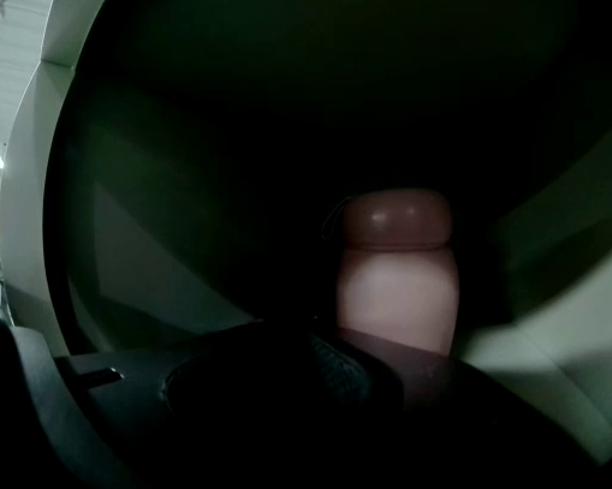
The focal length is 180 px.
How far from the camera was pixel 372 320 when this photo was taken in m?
0.101

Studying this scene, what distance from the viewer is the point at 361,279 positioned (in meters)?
0.102

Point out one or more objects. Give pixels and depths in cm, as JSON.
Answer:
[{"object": "umbrella", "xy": [394, 268], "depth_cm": 9.7}]

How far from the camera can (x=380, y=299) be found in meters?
0.099

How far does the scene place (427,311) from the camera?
0.089 meters

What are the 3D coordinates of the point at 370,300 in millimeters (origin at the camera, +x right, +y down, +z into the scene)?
(37, 32, 101)

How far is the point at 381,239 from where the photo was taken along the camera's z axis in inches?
3.91

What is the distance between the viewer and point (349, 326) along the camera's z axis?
107 mm

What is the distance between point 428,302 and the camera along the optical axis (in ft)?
0.295

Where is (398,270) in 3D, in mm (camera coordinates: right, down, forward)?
(51, 15, 96)

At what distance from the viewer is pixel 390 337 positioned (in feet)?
0.318
